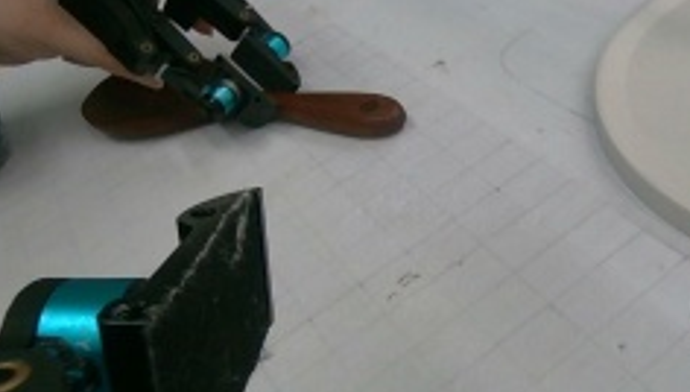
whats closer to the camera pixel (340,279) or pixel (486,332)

pixel (486,332)

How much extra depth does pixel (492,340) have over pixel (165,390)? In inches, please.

about 5.7 inches

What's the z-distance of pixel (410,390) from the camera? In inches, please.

about 8.4 inches

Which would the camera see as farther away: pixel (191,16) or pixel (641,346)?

pixel (191,16)

